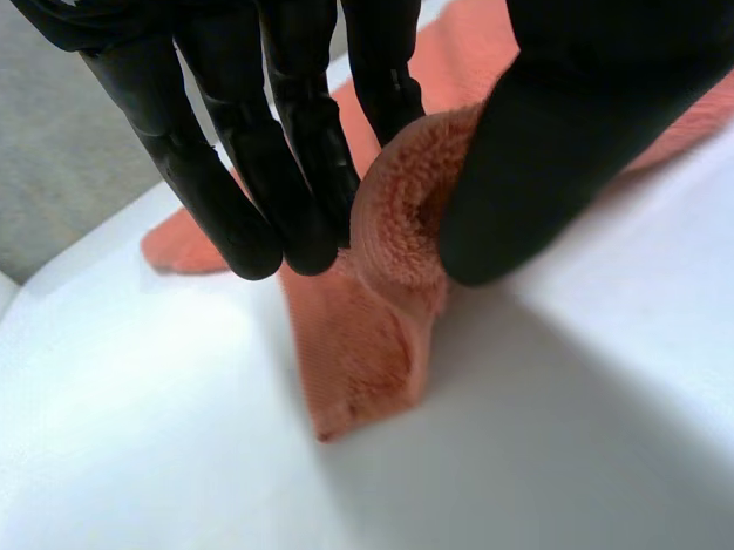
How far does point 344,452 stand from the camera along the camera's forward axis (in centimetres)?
14.1

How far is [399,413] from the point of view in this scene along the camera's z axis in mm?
141

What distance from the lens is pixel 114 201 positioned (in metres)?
0.538

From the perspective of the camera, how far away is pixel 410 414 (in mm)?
139

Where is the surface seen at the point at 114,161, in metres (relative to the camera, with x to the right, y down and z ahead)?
(-0.284, -0.128, 0.515)

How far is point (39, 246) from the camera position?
54.6cm

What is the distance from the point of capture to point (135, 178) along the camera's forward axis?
20.97 inches

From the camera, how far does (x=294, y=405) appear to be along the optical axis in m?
0.167

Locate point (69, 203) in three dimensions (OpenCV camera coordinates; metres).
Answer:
(-0.343, -0.083, 0.527)

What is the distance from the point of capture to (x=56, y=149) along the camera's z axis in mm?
492

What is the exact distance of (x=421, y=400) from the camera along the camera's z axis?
140 millimetres

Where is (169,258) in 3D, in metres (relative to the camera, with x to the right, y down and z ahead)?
(-0.138, -0.011, 0.321)
